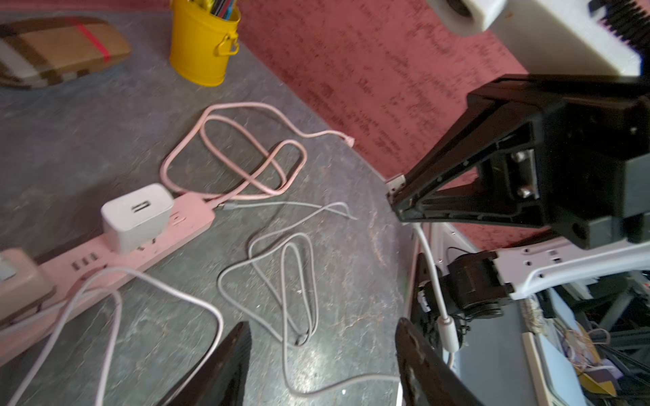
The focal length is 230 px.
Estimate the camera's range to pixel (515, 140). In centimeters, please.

11.1 cm

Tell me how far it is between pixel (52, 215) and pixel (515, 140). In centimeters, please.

38.0 cm

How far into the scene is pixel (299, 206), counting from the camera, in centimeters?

40.2 cm

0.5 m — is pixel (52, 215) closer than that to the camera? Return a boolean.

true

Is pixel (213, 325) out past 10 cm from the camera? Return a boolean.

true

